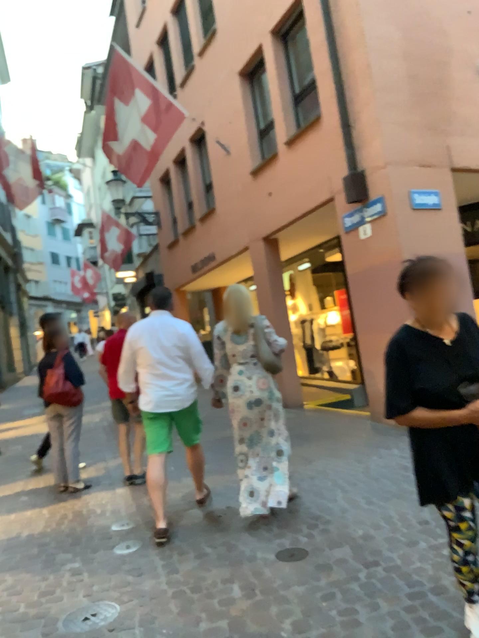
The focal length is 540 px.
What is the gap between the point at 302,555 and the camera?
10.2 ft

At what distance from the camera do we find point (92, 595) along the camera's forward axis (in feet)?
9.69

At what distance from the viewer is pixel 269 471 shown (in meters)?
3.70

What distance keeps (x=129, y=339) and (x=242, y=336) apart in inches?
33.4

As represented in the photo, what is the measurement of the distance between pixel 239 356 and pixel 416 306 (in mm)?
2027

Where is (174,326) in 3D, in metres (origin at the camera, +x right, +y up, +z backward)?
(-0.47, -0.11, -3.96)

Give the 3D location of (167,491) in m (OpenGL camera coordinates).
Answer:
(-0.61, -1.54, -4.61)

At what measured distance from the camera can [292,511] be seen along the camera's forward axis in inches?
150

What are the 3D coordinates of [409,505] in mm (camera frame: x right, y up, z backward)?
(1158, -1315, -3639)

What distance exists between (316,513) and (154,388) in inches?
56.6

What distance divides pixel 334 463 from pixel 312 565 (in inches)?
73.7

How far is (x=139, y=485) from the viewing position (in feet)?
16.3

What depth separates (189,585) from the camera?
2926 mm

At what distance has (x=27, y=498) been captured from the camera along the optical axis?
4.83 m

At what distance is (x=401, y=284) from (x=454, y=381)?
0.41 meters

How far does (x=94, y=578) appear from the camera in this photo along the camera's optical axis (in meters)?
3.16

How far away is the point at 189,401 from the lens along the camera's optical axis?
3934 mm

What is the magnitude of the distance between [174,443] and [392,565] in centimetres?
186
